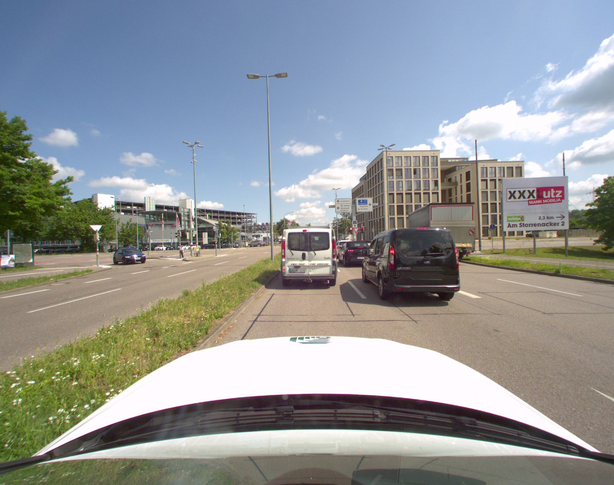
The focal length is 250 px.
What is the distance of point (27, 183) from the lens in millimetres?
20588

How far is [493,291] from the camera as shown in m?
7.28

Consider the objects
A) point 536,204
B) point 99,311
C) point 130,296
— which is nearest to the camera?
point 99,311

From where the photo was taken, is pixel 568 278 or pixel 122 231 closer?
pixel 568 278

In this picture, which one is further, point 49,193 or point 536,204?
point 49,193

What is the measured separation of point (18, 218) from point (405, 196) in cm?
7520

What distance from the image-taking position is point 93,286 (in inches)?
411

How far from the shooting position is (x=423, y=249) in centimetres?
631

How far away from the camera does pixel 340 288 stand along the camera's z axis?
26.7ft

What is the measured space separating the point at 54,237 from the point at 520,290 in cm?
7841

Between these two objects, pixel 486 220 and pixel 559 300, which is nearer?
pixel 559 300

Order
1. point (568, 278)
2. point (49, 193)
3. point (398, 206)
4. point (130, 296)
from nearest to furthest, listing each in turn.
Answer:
point (130, 296), point (568, 278), point (49, 193), point (398, 206)

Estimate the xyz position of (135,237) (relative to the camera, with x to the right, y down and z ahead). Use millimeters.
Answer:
(-40753, -1127, 59781)

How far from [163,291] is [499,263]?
1629cm

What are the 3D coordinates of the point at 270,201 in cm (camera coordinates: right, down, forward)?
(-238, -264, 1628)

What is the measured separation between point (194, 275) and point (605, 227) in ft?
127

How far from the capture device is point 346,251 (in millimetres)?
14619

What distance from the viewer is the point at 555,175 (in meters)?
20.0

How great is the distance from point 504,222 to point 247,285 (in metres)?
22.0

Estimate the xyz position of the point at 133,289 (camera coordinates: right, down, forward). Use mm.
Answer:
(-6205, 1661, 8983)

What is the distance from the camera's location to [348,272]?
12.2m

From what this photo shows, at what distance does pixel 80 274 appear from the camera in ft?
49.0

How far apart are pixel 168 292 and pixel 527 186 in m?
25.8
